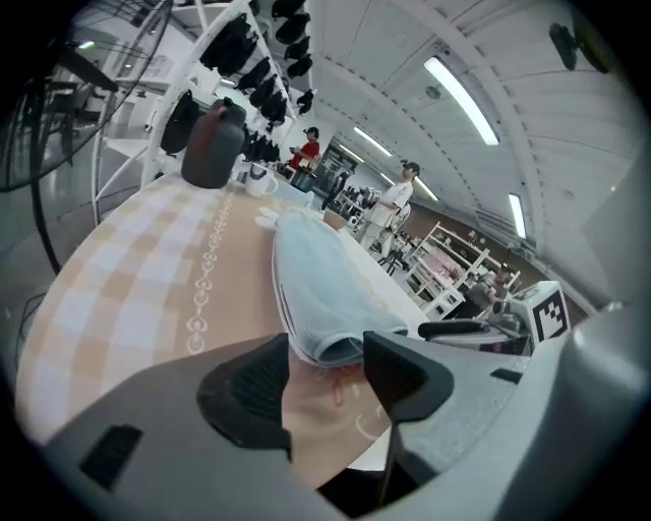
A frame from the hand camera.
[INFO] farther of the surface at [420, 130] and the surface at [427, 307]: The surface at [420, 130].
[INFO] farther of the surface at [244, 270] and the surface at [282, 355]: The surface at [244, 270].
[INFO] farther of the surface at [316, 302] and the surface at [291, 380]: The surface at [316, 302].
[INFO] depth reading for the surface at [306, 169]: 63.5 inches.
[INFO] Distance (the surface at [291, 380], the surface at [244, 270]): 5.8 inches.
